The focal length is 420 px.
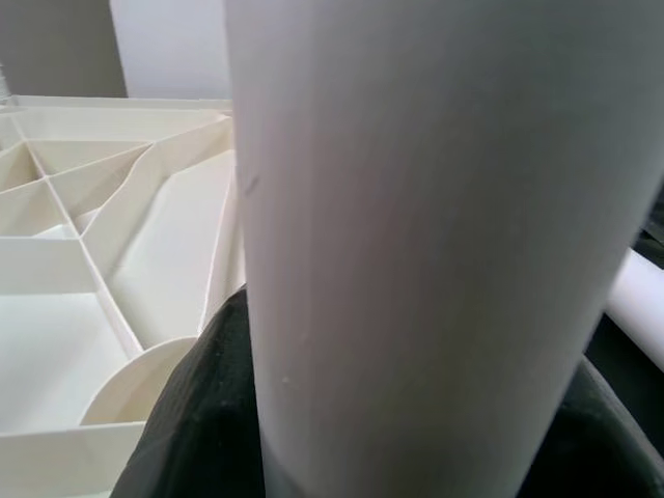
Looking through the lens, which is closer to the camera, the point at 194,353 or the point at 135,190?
the point at 194,353

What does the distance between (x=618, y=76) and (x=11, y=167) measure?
349 millimetres

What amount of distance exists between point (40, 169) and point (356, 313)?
0.324 m

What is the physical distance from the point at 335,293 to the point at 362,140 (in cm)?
1.9

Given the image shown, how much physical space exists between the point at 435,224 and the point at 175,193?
0.270 meters

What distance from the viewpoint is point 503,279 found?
0.161ft

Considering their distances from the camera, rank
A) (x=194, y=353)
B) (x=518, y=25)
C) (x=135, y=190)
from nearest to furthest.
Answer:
(x=518, y=25) → (x=194, y=353) → (x=135, y=190)

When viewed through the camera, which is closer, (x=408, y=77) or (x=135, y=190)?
(x=408, y=77)

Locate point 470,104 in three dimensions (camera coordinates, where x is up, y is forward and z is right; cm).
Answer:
(1.4, 4.3, 1.4)

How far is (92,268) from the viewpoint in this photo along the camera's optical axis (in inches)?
7.82

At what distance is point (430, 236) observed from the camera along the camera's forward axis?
0.156 feet

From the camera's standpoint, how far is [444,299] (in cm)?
5.0

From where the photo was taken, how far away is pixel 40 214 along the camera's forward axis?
9.64 inches

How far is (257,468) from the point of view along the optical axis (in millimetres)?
61

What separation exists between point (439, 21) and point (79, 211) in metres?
0.280

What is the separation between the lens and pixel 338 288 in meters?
0.052

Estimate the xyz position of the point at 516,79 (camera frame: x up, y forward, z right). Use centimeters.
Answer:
(1.6, 4.2, 1.8)

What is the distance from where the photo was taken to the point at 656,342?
0.167 metres

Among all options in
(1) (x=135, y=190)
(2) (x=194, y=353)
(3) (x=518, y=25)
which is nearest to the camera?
(3) (x=518, y=25)

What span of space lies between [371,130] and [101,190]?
0.284 metres

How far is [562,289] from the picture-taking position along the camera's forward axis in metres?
0.051

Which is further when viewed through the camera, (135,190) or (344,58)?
(135,190)

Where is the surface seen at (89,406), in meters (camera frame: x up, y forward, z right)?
(-0.050, 0.128, -0.074)
